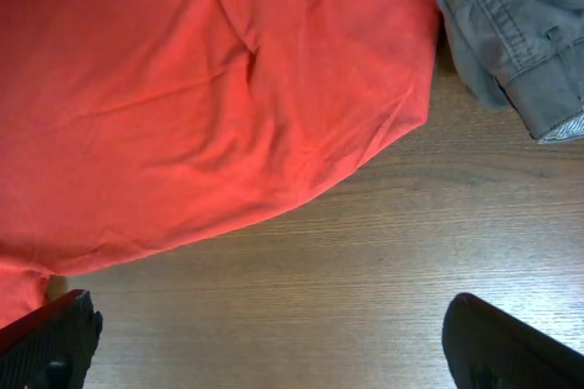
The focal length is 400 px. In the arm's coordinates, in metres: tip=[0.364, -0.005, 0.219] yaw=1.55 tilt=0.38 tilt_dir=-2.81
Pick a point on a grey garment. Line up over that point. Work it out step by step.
Grey garment: pixel (553, 9)
Going straight down, the gripper lands at: (310, 189)
Error right in the picture ≈ 0.139 m
Error up in the picture ≈ 0.115 m
Picture right, in the arm's axes = (cos(yaw), sin(yaw)) = (cos(1.55), sin(1.55)) = (0.021, 1.000)
Picture up, in the arm's axes = (-sin(yaw), cos(yaw)) = (-1.000, 0.021)
Move = error right × picture right + error up × picture up = 0.139 × (0.021, 1.000) + 0.115 × (-1.000, 0.021) = (-0.112, 0.141) m
Goal = tip + move = (0.364, -0.005) + (-0.112, 0.141) = (0.252, 0.136) m
Distance to move = √((-0.112)² + 0.141²) = 0.180 m
Already lined up (within 0.02 m)? 0.180 ≥ 0.02, so no
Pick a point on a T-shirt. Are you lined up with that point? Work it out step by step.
T-shirt: pixel (138, 91)
Going straight down, the gripper lands at: (310, 189)
Error right in the picture ≈ -0.143 m
Error up in the picture ≈ 0.077 m
Picture right, in the arm's axes = (cos(yaw), sin(yaw)) = (cos(1.55), sin(1.55)) = (0.021, 1.000)
Picture up, in the arm's axes = (-sin(yaw), cos(yaw)) = (-1.000, 0.021)
Move = error right × picture right + error up × picture up = -0.143 × (0.021, 1.000) + 0.077 × (-1.000, 0.021) = (-0.080, -0.141) m
Goal = tip + move = (0.364, -0.005) + (-0.080, -0.141) = (0.284, -0.146) m
Distance to move = √((-0.080)² + (-0.141)²) = 0.162 m
Lined up (within 0.02 m)? 0.162 ≥ 0.02, so no
